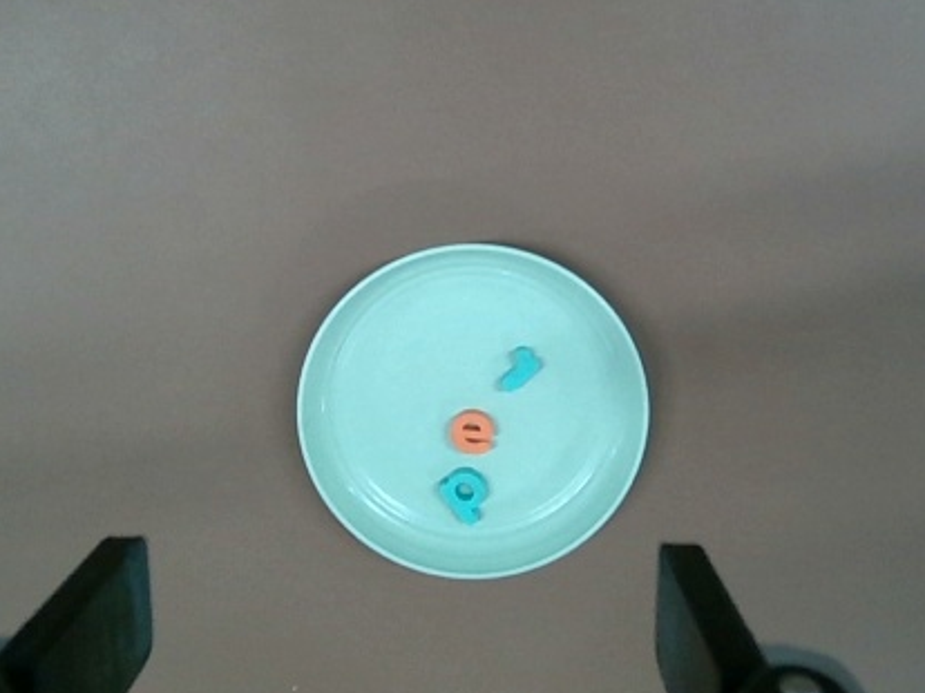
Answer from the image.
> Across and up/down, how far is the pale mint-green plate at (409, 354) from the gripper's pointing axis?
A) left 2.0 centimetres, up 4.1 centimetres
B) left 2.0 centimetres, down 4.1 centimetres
B
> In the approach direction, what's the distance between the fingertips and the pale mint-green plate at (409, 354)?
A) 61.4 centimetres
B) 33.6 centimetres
B
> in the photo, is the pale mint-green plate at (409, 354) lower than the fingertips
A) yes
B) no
B
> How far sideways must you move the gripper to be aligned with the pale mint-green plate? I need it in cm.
Left 2.0 centimetres.
